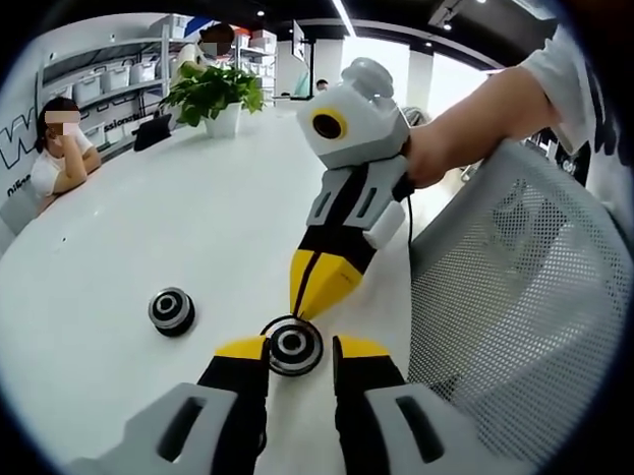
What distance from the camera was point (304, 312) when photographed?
129mm

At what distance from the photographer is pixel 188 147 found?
0.57 m

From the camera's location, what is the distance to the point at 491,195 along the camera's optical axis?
0.566 ft

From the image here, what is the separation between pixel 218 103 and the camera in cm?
54.9

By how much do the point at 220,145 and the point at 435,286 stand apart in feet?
2.13

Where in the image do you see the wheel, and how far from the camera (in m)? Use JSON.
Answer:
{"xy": [295, 343], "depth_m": 0.135}

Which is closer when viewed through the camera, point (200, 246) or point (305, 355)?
point (305, 355)

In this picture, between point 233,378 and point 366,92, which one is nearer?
point 233,378

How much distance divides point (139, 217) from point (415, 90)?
5512 millimetres

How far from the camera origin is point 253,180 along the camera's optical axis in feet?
1.22

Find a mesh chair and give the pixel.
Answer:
[518, 296]

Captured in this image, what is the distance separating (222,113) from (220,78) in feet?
0.43

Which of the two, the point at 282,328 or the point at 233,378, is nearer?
the point at 233,378

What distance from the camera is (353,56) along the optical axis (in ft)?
11.90

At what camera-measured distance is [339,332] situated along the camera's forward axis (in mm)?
164

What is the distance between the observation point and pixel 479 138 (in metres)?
0.17

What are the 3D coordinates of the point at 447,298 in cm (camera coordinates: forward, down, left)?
(18.1, 6.0, -13.0)

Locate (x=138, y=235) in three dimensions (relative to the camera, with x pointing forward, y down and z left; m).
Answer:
(0.233, -0.004, 0.257)

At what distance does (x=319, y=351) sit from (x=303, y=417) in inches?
2.03
